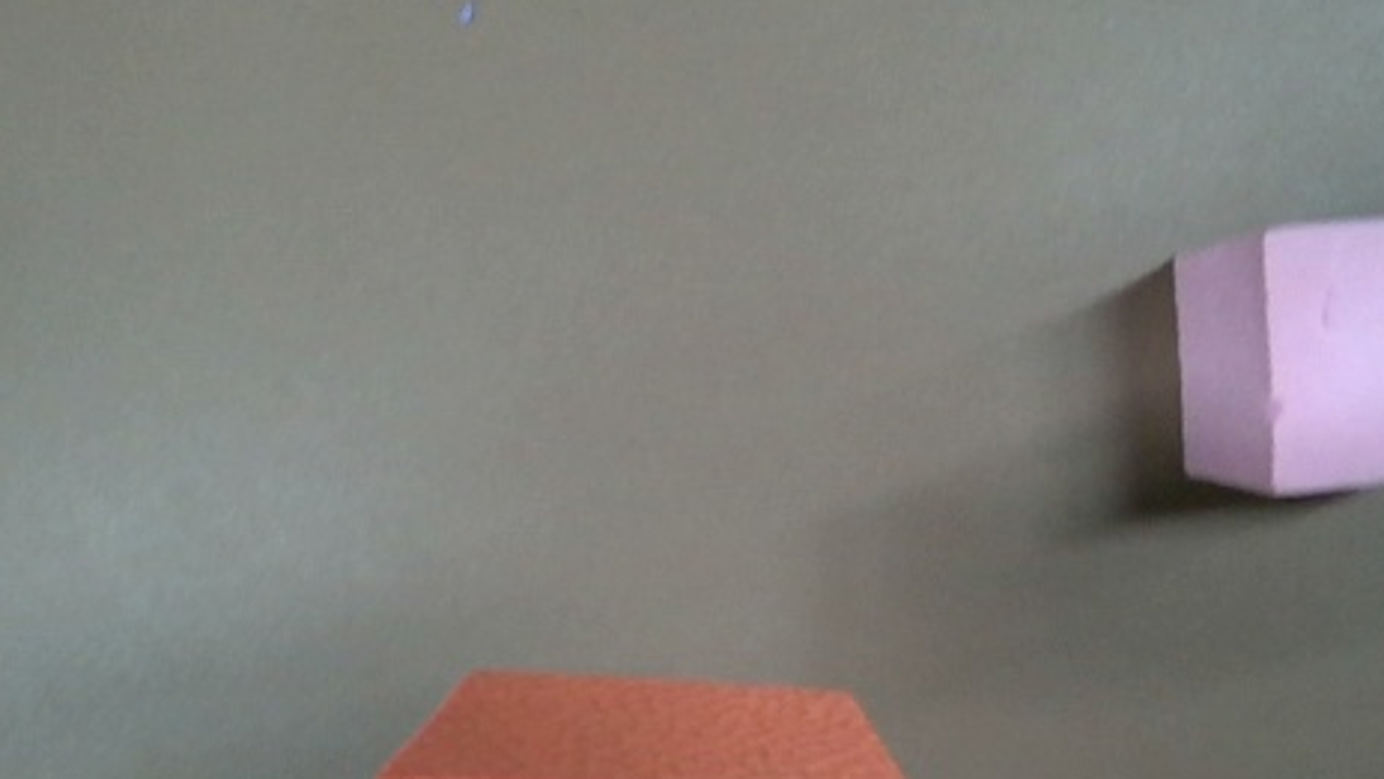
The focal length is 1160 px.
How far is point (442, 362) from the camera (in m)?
0.325
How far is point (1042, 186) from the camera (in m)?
0.311
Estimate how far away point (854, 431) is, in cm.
32.2
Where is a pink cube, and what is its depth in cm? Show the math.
Pixel: (1355, 353)
Edge pixels: (1358, 221), (1379, 483)
Size in pixels = √((1379 − 1358)² + (483 − 221)²) = 263 px
Real size ≈ 5.8 cm
Depth = focal length × real size ÷ size in pixels = 1160 × 5.8 ÷ 263 = 25.6 cm
